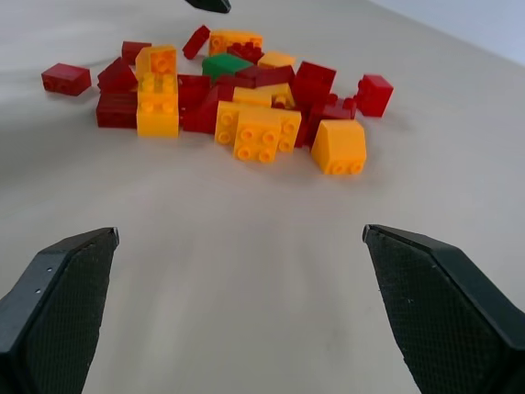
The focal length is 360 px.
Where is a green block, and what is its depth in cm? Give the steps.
Position in the image: (227, 65)
Edge pixels: (201, 72), (239, 59)
Size in the image = sqrt((239 - 201)**2 + (72 - 59)**2) = 40 px
True size ~ 3.8 cm
Depth = focal length * true size / size in the image = 360 * 3.8 / 40 = 34.2 cm
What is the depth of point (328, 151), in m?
0.26
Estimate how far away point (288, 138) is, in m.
0.27
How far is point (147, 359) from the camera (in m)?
0.15
